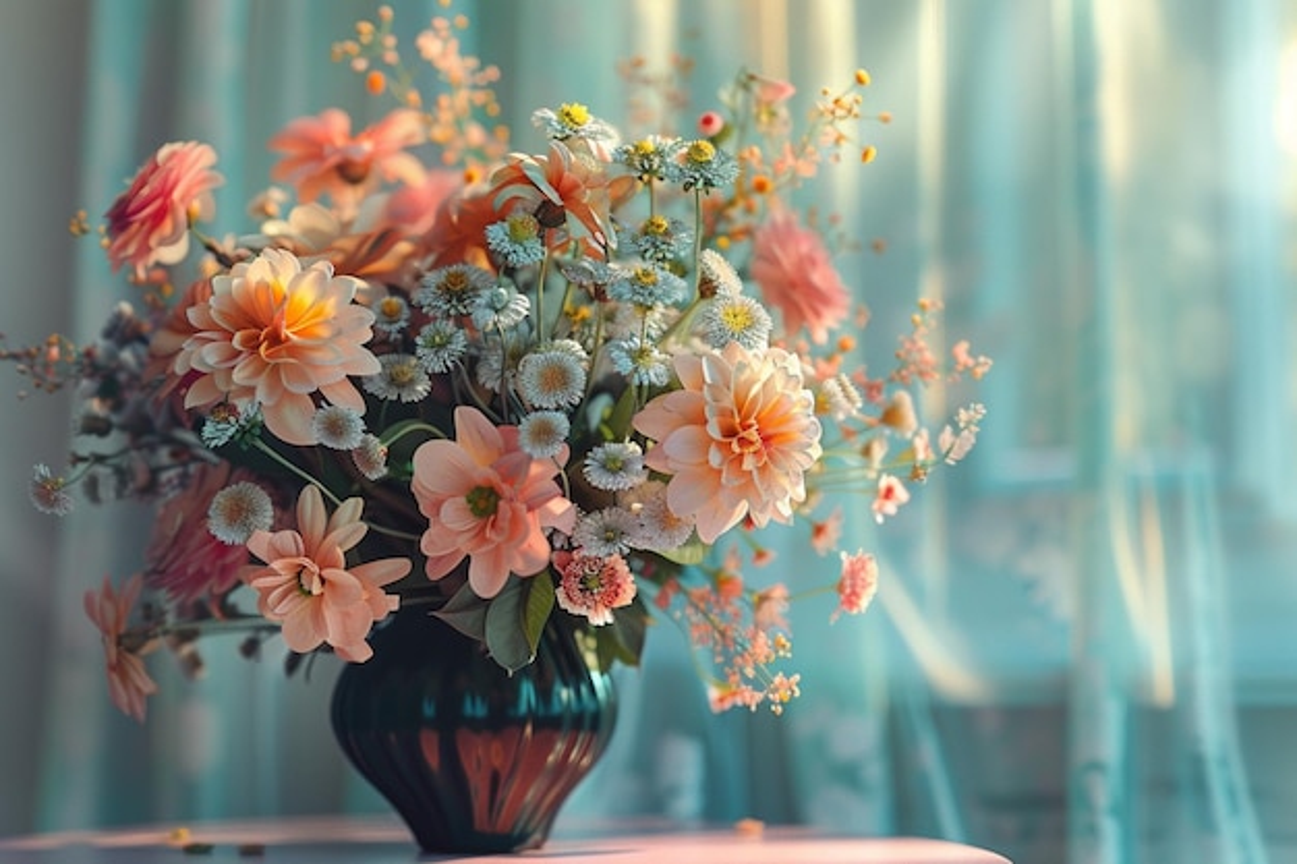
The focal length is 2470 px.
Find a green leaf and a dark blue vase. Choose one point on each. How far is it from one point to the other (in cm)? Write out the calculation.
Green leaf: at (508, 628), depth ≈ 129.0 cm
Dark blue vase: at (471, 732), depth ≈ 135.6 cm
Gap across the image ≈ 6.7 cm
Depth gap = 135.6 - 129.0 = 6.6 cm
Distance = sqrt(gap across the image^2 + depth gap^2) = sqrt(6.7^2 + 6.6^2) = 9.4 cm
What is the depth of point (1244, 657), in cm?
153.2
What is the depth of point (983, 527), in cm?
161.2
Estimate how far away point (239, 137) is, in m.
1.725
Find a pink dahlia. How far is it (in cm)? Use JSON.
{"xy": [278, 342], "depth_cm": 126.2}
